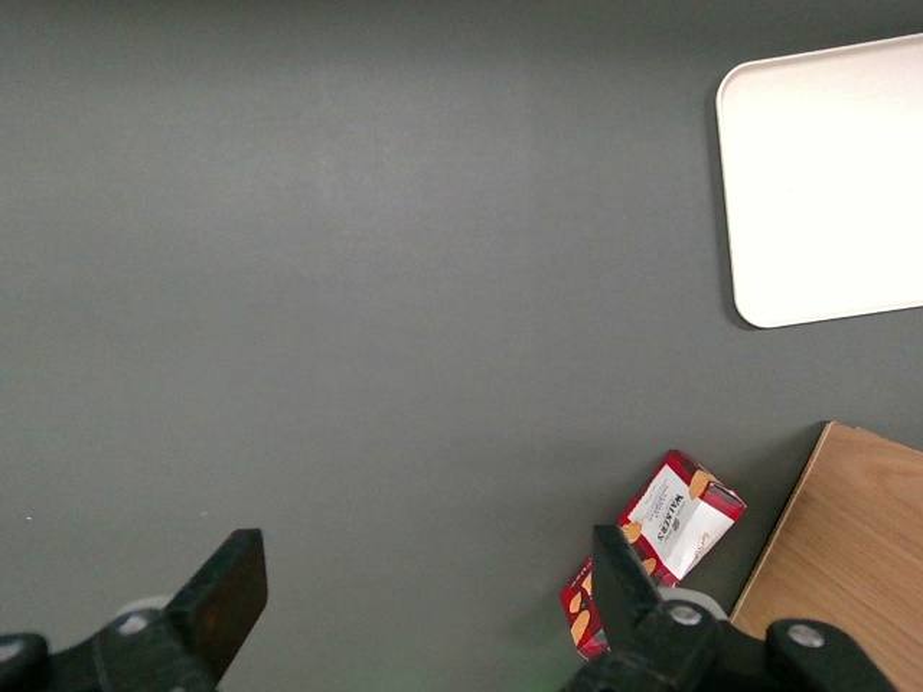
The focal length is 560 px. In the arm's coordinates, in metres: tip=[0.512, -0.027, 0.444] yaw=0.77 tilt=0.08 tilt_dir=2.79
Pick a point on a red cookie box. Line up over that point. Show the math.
Red cookie box: at (679, 525)
Spot straight below the gripper: (466, 363)
Gap right in the picture ≈ 0.200 m
Gap up in the picture ≈ -0.145 m
Picture right, in the arm's axes = (cos(yaw), sin(yaw)) = (cos(0.77), sin(0.77)) = (0.718, 0.696)
Picture up, in the arm's axes = (-sin(yaw), cos(yaw)) = (-0.696, 0.718)
Move = gap right × picture right + gap up × picture up = 0.200 × (0.718, 0.696) + (-0.145) × (-0.696, 0.718) = (0.245, 0.035) m
Goal = tip + move = (0.512, -0.027) + (0.245, 0.035) = (0.757, 0.008) m
Length of the move = √(0.245² + 0.035²) = 0.247 m
Already lined up (within 0.02 m)? 0.247 ≥ 0.02, so no
